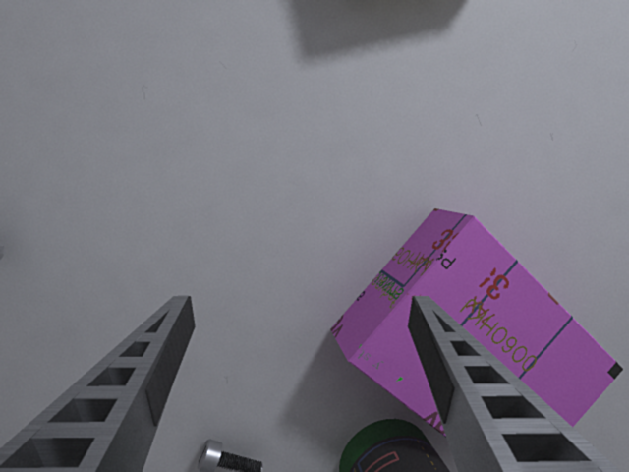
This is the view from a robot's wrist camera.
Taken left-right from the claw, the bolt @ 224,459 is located 4.2 cm to the left.
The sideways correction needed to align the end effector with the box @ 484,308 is 8.5 cm to the right.
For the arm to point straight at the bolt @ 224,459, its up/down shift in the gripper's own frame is 11.5 cm down.
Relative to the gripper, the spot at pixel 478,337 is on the right.
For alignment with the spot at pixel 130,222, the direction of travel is left.
